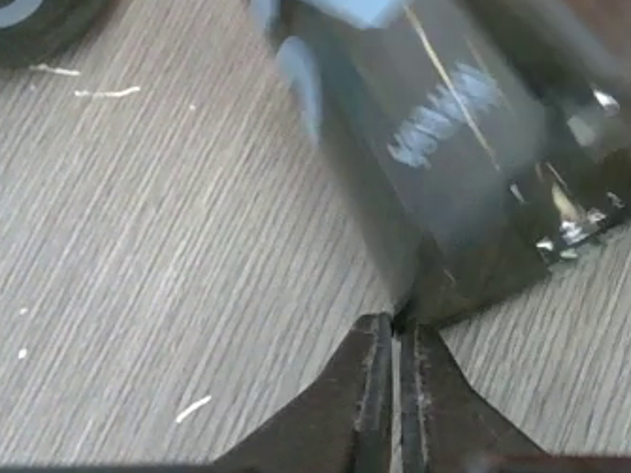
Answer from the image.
[INFO] lens-to-surface at (584, 304) distance: 18.1 cm
[INFO] farther from lens, the surface at (375, 179) or the surface at (76, 272): the surface at (76, 272)
[INFO] the surface at (136, 129) observed depth: 23.5 cm
[INFO] distance camera to the surface at (575, 313): 18.1 cm
